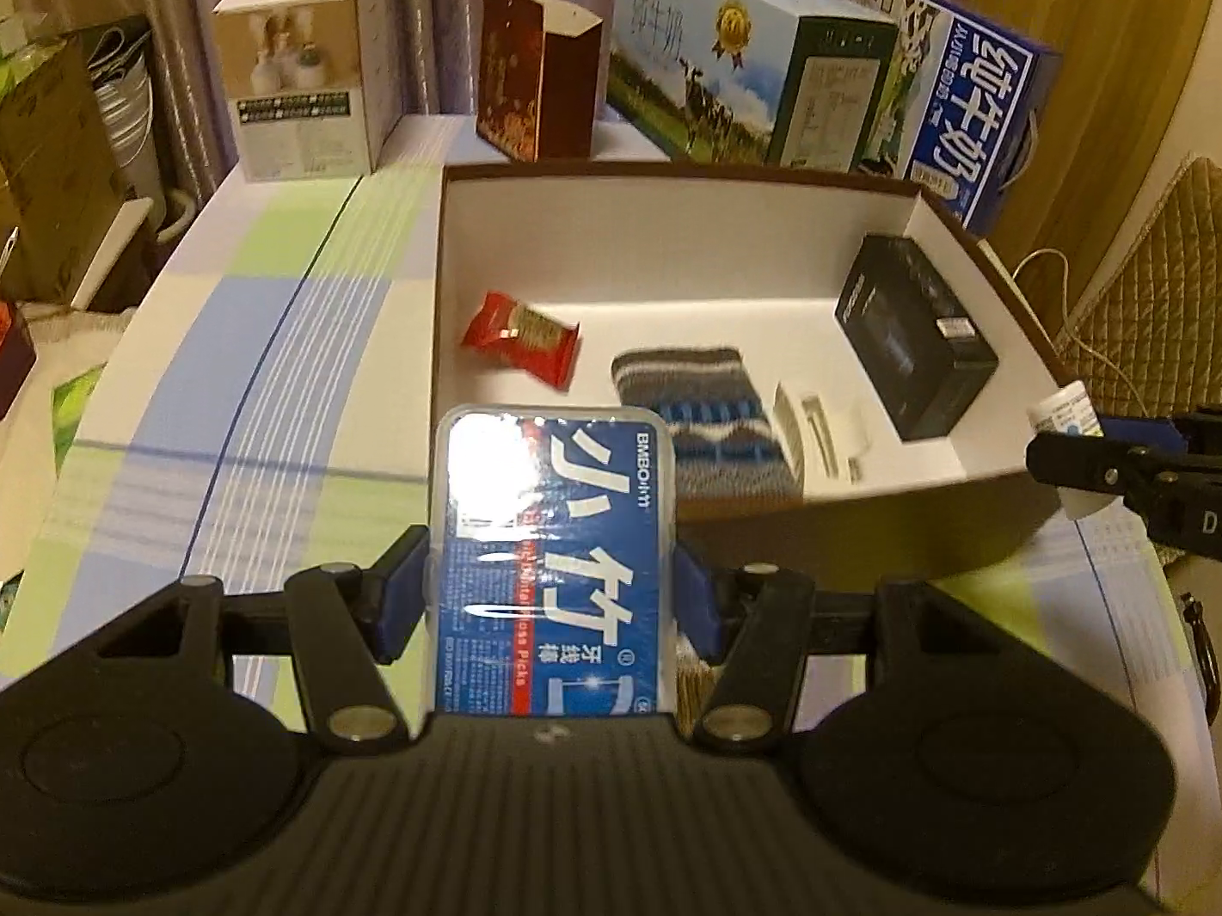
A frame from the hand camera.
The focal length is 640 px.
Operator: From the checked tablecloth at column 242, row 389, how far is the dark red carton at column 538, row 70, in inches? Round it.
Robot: Around 14 inches.
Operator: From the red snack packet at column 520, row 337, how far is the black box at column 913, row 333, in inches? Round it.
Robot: Around 10 inches.
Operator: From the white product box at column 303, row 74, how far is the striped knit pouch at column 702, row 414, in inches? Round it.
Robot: Around 17 inches.
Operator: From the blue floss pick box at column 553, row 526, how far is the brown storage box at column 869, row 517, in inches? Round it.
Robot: Around 6 inches.
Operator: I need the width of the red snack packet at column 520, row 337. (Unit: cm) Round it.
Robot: About 4 centimetres, judging by the image.
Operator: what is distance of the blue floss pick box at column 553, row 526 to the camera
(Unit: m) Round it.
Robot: The blue floss pick box at column 553, row 526 sits about 0.13 metres away.
